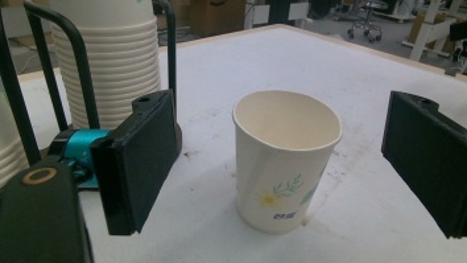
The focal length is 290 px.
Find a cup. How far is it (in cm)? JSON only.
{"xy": [286, 159], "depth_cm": 15.6}
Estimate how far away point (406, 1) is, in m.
4.486
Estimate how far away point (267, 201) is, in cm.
18.0
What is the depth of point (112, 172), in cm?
6.7
